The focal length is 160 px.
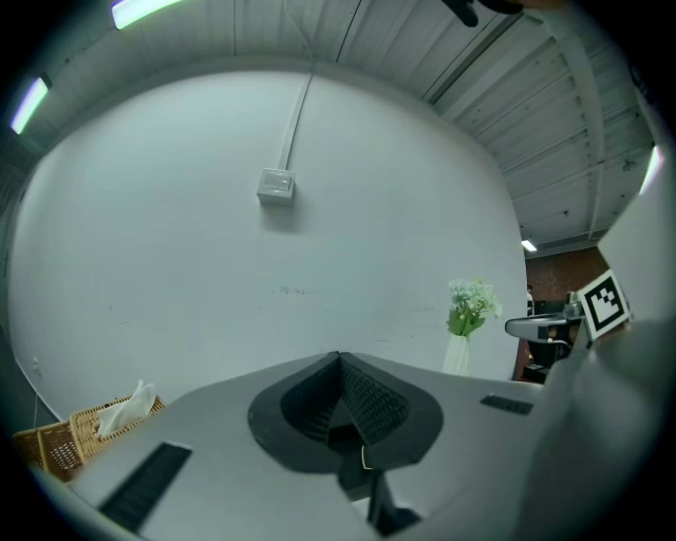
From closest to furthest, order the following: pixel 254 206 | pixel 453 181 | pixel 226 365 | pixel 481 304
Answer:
pixel 481 304 < pixel 226 365 < pixel 254 206 < pixel 453 181

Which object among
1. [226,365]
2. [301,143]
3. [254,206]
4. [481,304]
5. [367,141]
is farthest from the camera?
[367,141]

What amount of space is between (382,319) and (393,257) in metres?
0.195

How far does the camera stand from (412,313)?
480 mm

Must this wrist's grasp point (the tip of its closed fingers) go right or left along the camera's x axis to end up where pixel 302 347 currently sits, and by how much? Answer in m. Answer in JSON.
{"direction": "left", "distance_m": 0.100}

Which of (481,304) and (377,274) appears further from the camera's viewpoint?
(377,274)

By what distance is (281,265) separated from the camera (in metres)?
0.391

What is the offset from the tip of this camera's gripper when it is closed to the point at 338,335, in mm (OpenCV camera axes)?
(-9, 117, 295)

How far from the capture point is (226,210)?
0.367 metres

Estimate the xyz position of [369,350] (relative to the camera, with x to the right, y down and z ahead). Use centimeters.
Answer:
(8.6, 22.5, 42.2)

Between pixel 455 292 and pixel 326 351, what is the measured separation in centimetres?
34.5

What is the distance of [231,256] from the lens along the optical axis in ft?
1.176

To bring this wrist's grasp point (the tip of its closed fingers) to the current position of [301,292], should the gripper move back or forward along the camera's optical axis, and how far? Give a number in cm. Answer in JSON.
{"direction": "forward", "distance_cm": 28.5}

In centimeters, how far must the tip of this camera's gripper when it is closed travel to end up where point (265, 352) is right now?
33.8

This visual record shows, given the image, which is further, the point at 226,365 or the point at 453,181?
the point at 453,181

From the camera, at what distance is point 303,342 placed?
37.8 cm

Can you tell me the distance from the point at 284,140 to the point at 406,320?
72.3cm

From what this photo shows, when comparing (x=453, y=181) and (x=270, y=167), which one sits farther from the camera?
(x=453, y=181)

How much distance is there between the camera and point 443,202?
608mm

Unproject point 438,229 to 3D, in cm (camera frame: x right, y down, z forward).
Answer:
(40.1, -16.7, 57.0)

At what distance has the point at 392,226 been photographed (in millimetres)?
502

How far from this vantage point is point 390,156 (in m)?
0.557

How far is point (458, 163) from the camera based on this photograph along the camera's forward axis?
742 mm

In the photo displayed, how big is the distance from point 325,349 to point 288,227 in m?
0.336

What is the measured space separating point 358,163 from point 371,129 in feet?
0.842

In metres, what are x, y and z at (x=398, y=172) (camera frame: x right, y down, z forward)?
(0.237, -0.393, 0.554)

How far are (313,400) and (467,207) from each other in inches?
39.31
